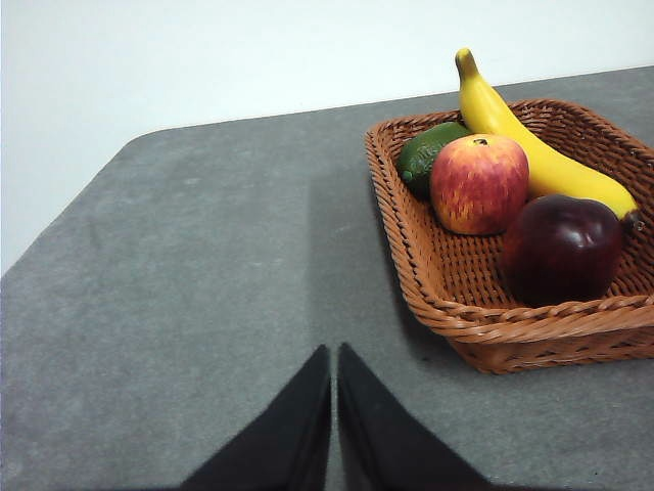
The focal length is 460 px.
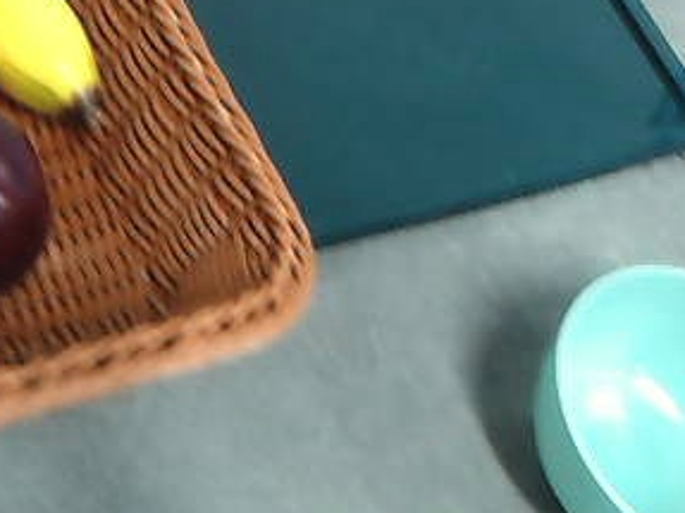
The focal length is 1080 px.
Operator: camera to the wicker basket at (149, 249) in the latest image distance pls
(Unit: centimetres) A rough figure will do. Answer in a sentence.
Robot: That's 39 cm.
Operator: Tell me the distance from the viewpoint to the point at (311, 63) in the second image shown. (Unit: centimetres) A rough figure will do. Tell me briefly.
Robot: Roughly 48 cm.
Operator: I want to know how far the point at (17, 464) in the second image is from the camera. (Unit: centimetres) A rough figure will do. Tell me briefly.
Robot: Somewhere near 34 cm.
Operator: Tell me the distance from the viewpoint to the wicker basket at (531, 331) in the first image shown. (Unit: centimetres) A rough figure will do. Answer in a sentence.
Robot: The wicker basket at (531, 331) in the first image shown sits about 20 cm away.
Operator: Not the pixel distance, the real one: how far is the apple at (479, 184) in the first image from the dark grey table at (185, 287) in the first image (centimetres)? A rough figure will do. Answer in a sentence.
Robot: I get 23 cm.
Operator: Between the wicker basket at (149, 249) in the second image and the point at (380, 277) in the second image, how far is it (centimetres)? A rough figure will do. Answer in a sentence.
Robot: It's about 10 cm.
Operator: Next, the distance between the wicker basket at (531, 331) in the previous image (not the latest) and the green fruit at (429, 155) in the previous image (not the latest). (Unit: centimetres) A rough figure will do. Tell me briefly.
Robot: 21 cm
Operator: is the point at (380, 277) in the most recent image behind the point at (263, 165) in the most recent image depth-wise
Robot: yes
